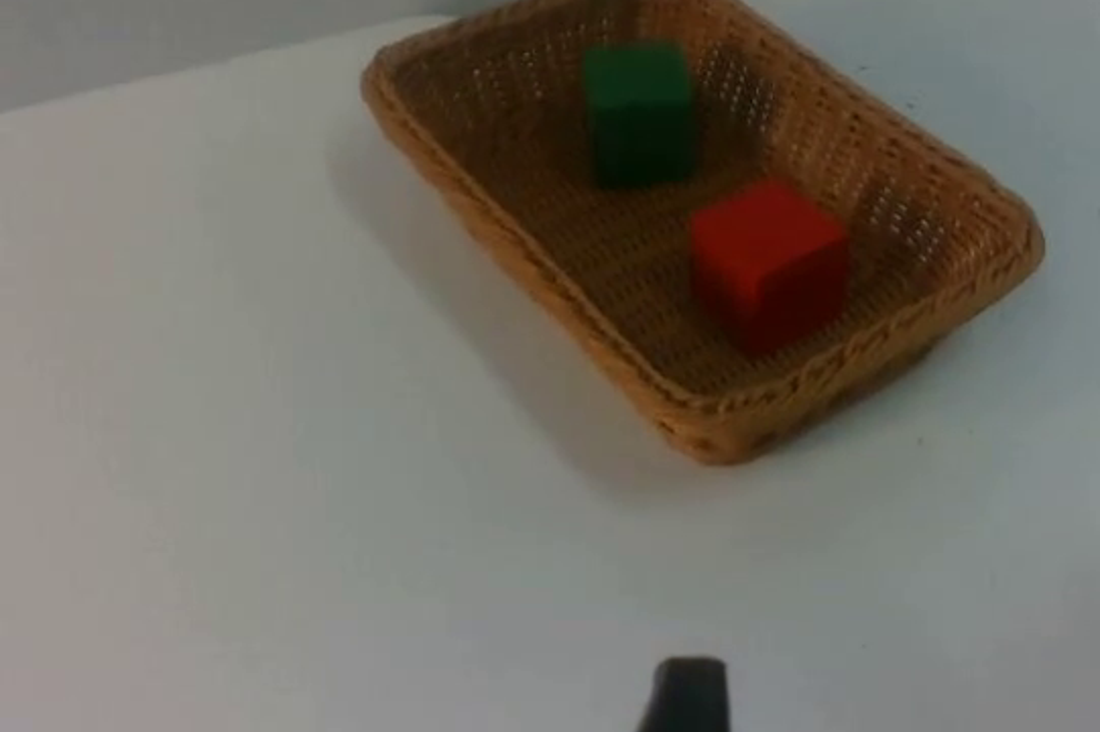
To fill a windowsill from end to end, which would you need a greater number of, the basket at pixel x=476, y=96 or the green cube at pixel x=635, y=82?
A) the basket
B) the green cube
B
Which would use up more space in a suitcase: the basket at pixel x=476, y=96 or the green cube at pixel x=635, y=82?
A) the green cube
B) the basket
B
A scanner reads this picture one horizontal line at a time, beginning with the top line. Which of the red cube at pixel x=769, y=255 or the green cube at pixel x=635, y=82 does it reach first?
A) the green cube
B) the red cube
A
